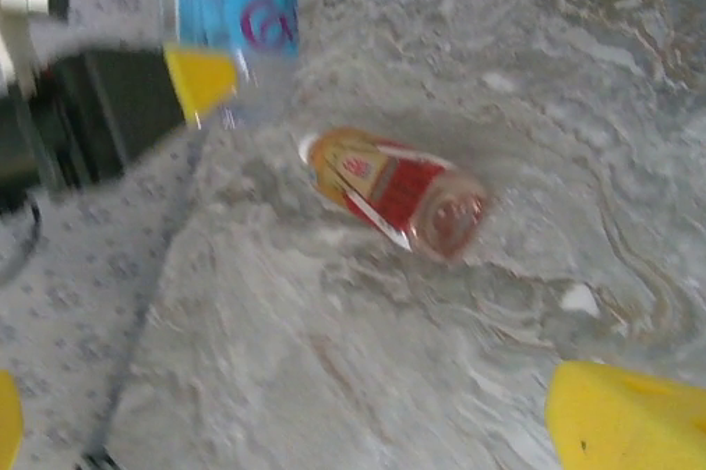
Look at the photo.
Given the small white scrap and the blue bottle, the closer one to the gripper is the blue bottle.
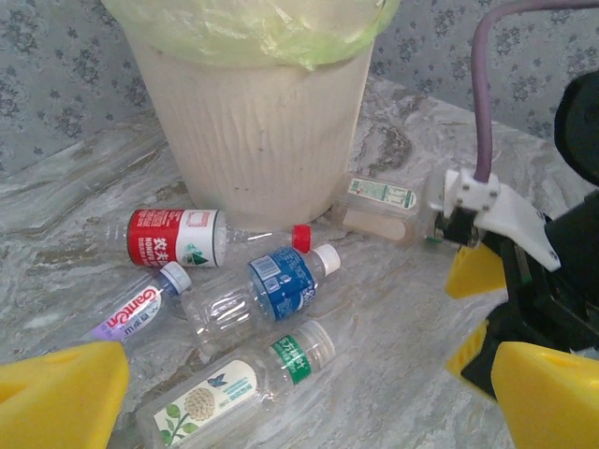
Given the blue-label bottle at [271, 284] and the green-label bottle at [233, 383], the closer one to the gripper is the green-label bottle.
